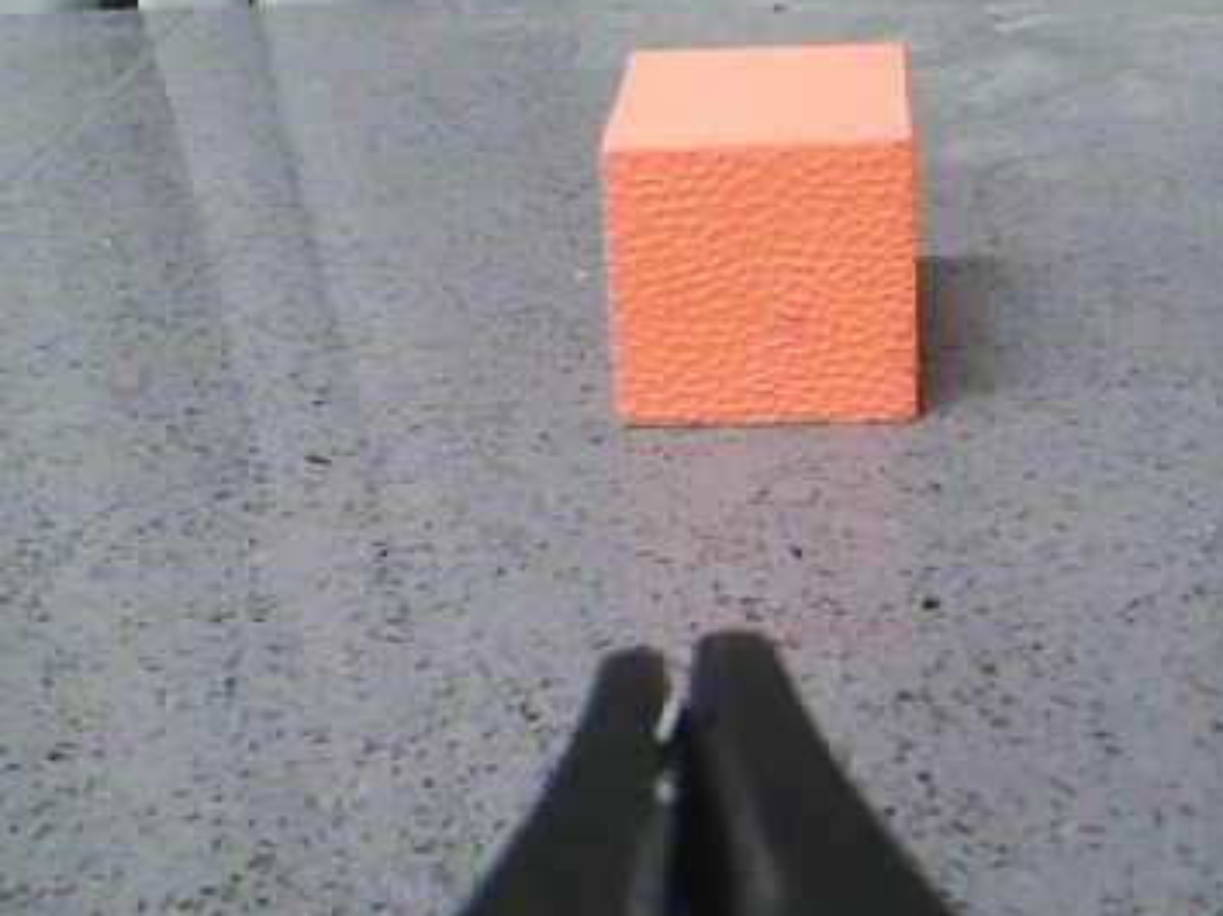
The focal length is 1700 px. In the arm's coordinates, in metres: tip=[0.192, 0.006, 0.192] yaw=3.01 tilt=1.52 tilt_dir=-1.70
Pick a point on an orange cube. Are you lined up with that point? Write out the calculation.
Orange cube: pixel (761, 233)
Where the gripper would land if lowered vertically: below the picture
Offset right in the picture ≈ 0.009 m
Offset up in the picture ≈ 0.208 m
Picture right, in the arm's axes = (cos(yaw), sin(yaw)) = (cos(3.01), sin(3.01)) = (-0.991, 0.131)
Picture up, in the arm's axes = (-sin(yaw), cos(yaw)) = (-0.131, -0.991)
Move = offset right × picture right + offset up × picture up = 0.009 × (-0.991, 0.131) + 0.208 × (-0.131, -0.991) = (-0.036, -0.205) m
Goal = tip + move = (0.192, 0.006) + (-0.036, -0.205) = (0.156, -0.199) m
Distance to move = √((-0.036)² + (-0.205)²) = 0.208 m
Lined up (within 0.02 m)? 0.208 ≥ 0.02, so no
